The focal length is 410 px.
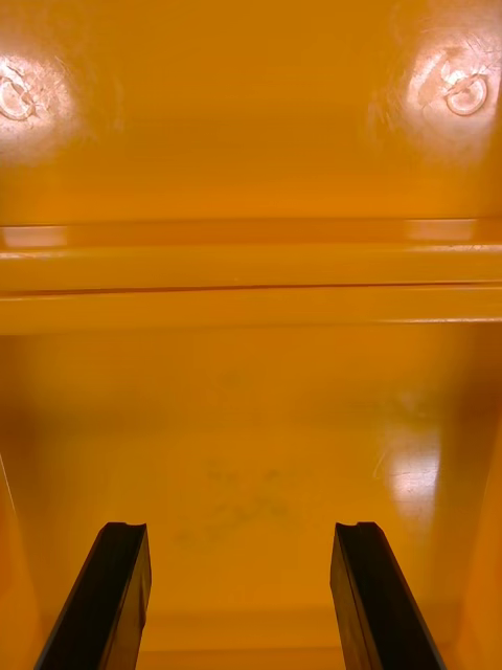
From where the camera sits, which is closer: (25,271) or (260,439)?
(25,271)

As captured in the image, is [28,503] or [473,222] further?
[28,503]

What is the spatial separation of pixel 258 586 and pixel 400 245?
251 millimetres

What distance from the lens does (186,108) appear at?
188 millimetres

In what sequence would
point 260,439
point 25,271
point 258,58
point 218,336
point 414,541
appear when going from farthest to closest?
point 414,541 > point 260,439 > point 218,336 > point 258,58 > point 25,271

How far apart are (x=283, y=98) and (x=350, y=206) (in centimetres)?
5.9

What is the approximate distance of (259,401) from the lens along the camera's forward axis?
23.8 cm

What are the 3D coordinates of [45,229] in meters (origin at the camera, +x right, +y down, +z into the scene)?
(-0.093, -0.049, 0.193)

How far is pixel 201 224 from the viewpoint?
7.94 inches

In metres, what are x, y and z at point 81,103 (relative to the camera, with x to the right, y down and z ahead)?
(-0.074, -0.106, 0.187)

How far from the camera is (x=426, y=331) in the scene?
0.23 meters

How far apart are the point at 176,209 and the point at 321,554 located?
0.24 meters

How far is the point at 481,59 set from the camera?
185 millimetres

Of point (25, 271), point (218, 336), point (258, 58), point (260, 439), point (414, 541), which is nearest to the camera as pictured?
point (25, 271)

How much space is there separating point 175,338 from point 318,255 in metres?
0.10

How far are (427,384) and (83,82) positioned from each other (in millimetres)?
235

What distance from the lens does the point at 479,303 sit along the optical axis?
0.508 feet

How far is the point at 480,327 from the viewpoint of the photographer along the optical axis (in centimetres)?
22.7

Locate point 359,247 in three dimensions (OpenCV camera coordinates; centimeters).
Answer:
(4.3, -3.2, 15.0)

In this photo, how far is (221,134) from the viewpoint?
19.2 cm

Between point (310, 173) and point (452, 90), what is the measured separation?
0.07 m

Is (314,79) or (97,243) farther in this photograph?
(314,79)

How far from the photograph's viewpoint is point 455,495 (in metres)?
0.26
